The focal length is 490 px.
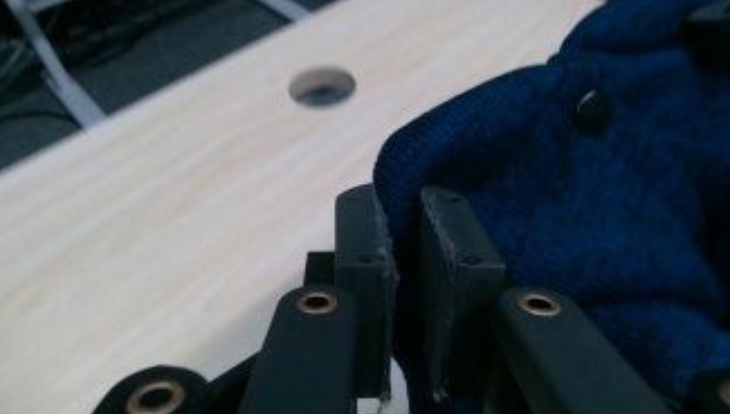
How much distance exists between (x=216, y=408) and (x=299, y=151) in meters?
0.264

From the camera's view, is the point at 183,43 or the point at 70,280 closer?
the point at 70,280

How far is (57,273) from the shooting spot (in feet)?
0.862

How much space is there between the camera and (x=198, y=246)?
0.270 m

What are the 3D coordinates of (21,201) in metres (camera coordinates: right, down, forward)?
(-0.215, -0.004, 0.298)

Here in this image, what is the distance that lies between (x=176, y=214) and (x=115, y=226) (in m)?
0.035

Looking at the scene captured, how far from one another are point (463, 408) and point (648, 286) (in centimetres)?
4.3

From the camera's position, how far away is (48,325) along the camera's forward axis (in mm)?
244

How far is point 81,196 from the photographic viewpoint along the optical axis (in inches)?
11.75

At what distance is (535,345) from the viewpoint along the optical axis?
6.1 centimetres

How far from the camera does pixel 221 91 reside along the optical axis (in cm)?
36.3

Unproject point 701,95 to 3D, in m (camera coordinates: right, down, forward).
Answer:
(0.105, -0.035, 0.152)

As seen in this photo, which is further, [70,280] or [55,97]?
[55,97]

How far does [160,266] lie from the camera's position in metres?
0.262

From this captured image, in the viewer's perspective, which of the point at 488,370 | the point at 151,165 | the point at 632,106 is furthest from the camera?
the point at 151,165

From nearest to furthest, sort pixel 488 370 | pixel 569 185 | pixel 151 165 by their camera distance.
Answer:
pixel 488 370, pixel 569 185, pixel 151 165

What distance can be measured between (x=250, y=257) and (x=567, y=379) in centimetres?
22.6

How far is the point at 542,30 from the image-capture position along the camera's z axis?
39.6cm

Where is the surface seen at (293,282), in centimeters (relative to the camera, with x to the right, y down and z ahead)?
(-3.7, 3.9, 25.4)

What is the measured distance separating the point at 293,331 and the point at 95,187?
0.288 m

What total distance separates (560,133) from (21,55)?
1.955 m

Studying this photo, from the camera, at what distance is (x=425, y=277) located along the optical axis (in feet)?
0.294

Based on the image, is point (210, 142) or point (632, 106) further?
point (210, 142)
